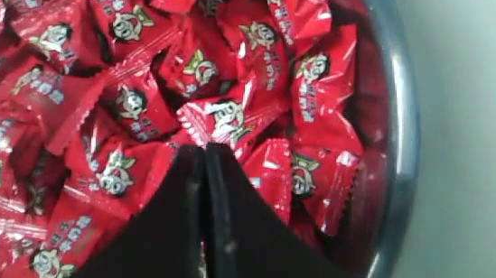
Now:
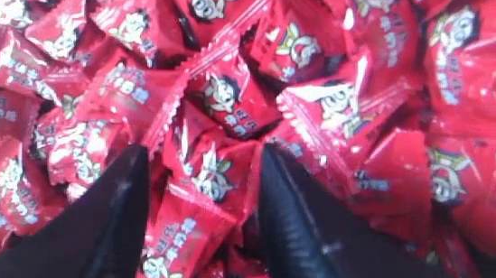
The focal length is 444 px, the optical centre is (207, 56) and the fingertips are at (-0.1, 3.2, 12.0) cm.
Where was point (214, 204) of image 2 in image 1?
[112, 201]
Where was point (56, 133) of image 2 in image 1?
out of view
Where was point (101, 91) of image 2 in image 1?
[15, 91]
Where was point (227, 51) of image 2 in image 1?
[139, 68]
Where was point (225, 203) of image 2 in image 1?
[124, 197]
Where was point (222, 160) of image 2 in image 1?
[128, 157]
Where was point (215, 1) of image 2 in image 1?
[133, 25]
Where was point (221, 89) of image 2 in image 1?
[131, 100]
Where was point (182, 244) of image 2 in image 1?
[77, 237]
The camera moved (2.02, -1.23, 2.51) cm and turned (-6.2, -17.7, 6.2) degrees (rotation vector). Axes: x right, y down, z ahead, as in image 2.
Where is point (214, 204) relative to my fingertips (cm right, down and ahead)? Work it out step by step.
In image 1: (112, 201)
Lens distortion: small
Without the rotation = (112, 201) rotated by (6.2, 17.7, -6.2) degrees = (264, 149)
Disparity in y = 149 − 204 = -55 px
Pixels from centre = 149 − 56 = 93 px
Depth = (focal length × move down − pixels from centre × move ahead) ÷ disparity = (444 × (-1.23) − 93 × 2.51) ÷ (-55) = (-546.12 − 233.43) ÷ (-55) = -779.55 ÷ (-55) = 14.2 cm
Right of the camera = (x − centre x) × depth ÷ focal length = (214 − 207) × 14.2 ÷ 444 = 0.2 cm
Down from the camera = (y − centre y) × depth ÷ focal length = (204 − 56) × 14.2 ÷ 444 = 4.7 cm
From the fingertips = (right, down, depth) − fingertips = (0.2, 4.7, 14.2) − (-0.1, 3.2, 12.0) = (0.3, 1.5, 2.2) cm
Between the fingers? no
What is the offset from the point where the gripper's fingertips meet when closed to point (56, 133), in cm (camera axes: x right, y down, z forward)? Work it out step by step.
In image 1: out of view, so can't triangulate
Depth by eye ≈ 17.6 cm
Right of the camera = (x − centre x) × depth ÷ focal length = (56 − 207) × 17.6 ÷ 444 = -6.0 cm
Down from the camera = (y − centre y) × depth ÷ focal length = (133 − 56) × 17.6 ÷ 444 = 3.1 cm
From the fingertips = (right, down, depth) − fingertips = (-6.0, 3.1, 17.6) − (-0.1, 3.2, 12.0) = (-5.9, -0.1, 5.6) cm
Between the fingers? no
